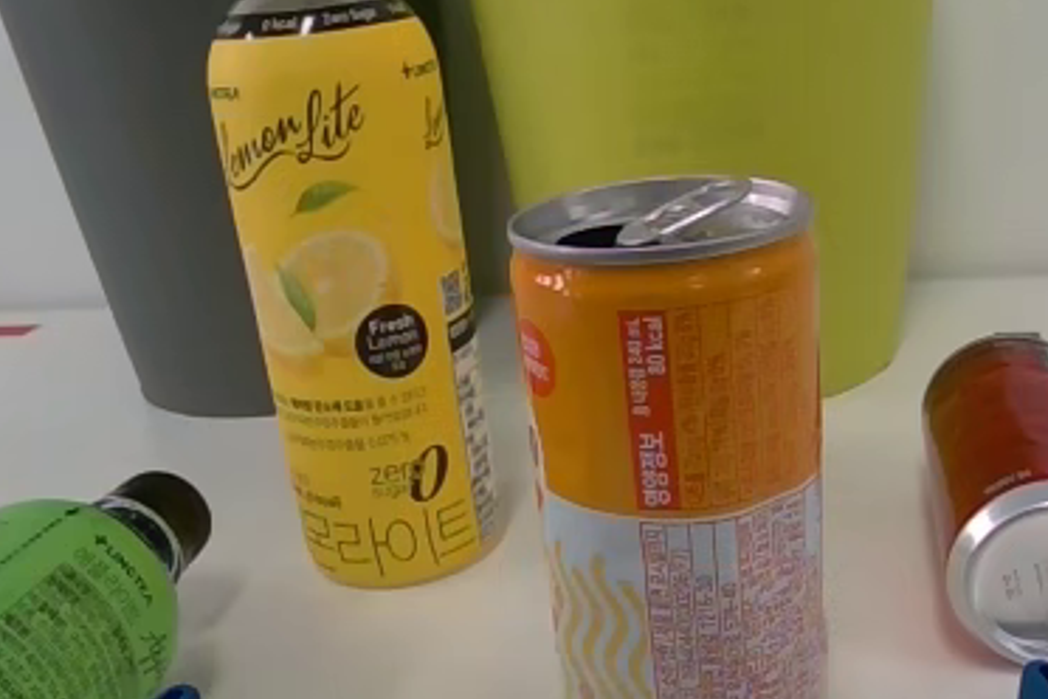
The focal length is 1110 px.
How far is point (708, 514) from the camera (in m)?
0.181
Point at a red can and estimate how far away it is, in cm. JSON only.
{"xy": [1046, 491], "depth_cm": 25.4}
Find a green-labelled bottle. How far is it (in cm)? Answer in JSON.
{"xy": [38, 644], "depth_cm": 23.6}
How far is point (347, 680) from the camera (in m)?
0.297
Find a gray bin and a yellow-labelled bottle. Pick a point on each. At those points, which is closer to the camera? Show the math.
Gray bin: pixel (111, 102), depth ≈ 41.8 cm
Yellow-labelled bottle: pixel (345, 235), depth ≈ 29.5 cm
Compare the depths: 29.5 < 41.8
Closer: yellow-labelled bottle
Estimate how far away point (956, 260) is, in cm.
57.0
